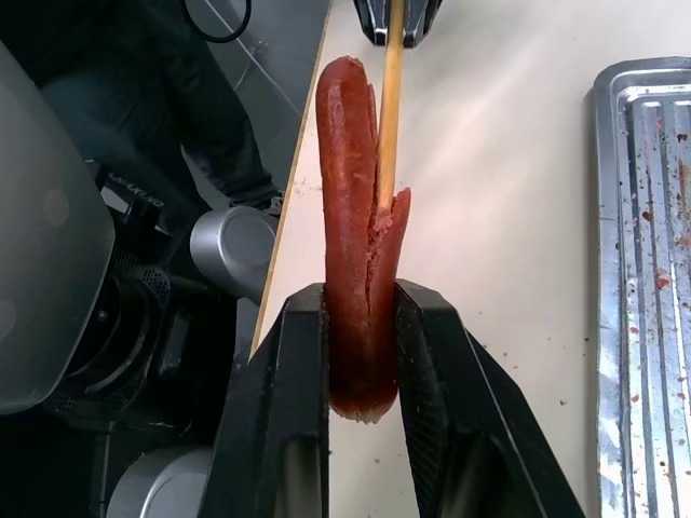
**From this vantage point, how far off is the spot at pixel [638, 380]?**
The camera is 15.8 cm from the spot at pixel [638, 380].

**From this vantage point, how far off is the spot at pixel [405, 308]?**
The camera is 8.2 cm from the spot at pixel [405, 308].

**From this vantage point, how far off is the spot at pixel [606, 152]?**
The camera is 19.8 cm from the spot at pixel [606, 152].

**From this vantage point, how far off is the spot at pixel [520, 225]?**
The camera is 20.7 cm from the spot at pixel [520, 225].

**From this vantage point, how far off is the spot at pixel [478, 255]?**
The camera is 20.7 cm from the spot at pixel [478, 255].

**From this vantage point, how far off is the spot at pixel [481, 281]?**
The camera is 20.1 cm from the spot at pixel [481, 281].

